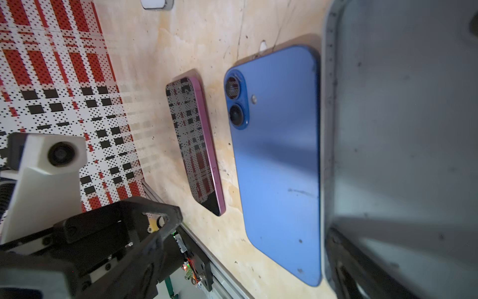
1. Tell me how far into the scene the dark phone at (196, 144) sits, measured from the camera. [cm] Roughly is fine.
About 18 cm.
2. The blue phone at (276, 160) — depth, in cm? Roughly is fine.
11 cm from the camera.
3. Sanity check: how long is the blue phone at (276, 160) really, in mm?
It comes to about 145 mm.
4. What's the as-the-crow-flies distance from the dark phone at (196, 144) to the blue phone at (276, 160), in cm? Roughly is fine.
10 cm
